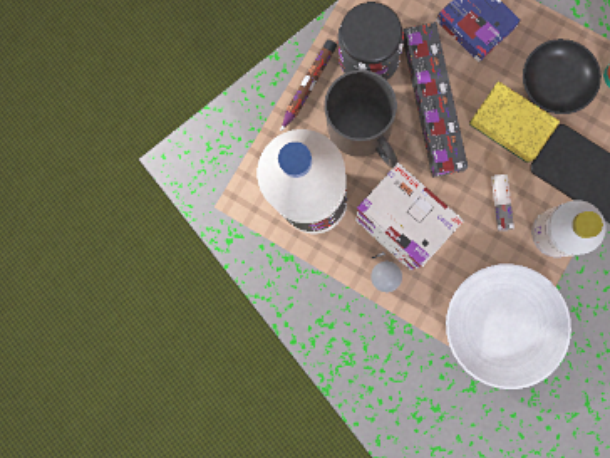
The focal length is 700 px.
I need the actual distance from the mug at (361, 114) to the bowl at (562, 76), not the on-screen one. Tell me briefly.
The distance from the mug at (361, 114) to the bowl at (562, 76) is 10.6 in.

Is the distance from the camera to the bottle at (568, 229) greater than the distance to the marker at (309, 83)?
Nope.

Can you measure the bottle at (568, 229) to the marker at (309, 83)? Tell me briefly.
The bottle at (568, 229) and the marker at (309, 83) are 14.8 in apart.

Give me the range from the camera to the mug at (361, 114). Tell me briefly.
Looking through the camera, the mug at (361, 114) is about 36.7 in away.

